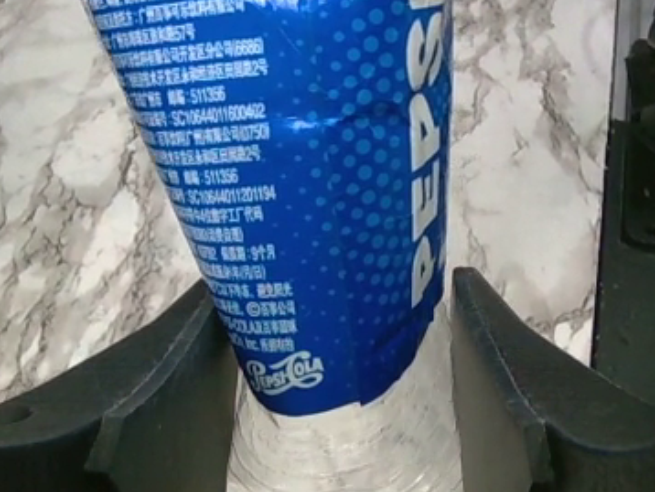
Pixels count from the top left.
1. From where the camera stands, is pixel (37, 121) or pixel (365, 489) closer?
Pixel (365, 489)
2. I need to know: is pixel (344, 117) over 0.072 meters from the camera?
Yes
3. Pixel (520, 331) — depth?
0.105 meters
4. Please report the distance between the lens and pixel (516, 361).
0.094 meters
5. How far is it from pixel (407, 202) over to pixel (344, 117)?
0.019 meters
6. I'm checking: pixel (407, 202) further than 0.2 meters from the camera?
No
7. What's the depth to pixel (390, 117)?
0.101 meters
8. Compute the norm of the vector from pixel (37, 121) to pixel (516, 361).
0.464 meters
